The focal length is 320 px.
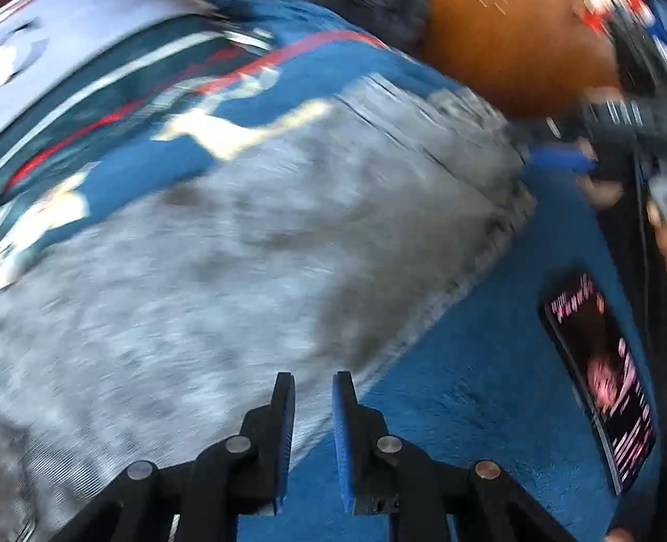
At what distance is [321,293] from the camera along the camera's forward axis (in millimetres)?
180

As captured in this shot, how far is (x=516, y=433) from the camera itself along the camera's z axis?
0.149 m

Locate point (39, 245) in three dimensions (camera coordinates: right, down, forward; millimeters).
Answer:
(-245, -29, 186)

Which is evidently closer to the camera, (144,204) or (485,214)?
(144,204)

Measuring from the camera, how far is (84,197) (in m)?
0.210

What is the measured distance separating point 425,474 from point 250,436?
47 millimetres

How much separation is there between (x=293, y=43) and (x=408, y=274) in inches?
13.17

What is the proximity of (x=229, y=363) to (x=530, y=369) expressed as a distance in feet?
0.594

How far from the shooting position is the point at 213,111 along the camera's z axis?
10.28 inches

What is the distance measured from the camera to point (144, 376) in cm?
15.0

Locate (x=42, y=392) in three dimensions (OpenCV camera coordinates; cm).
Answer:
(-17.5, 7.0, 12.4)

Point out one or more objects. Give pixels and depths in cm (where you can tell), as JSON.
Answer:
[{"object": "blue blanket", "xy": [448, 435], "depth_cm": 14.8}, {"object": "lit phone", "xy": [599, 383]}]

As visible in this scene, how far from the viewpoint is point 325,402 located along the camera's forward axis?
15.2cm

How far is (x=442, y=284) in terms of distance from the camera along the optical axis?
190mm

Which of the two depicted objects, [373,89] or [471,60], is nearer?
[373,89]

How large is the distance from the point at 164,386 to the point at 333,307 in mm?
104

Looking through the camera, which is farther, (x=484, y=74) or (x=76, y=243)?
(x=484, y=74)

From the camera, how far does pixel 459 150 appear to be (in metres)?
0.258
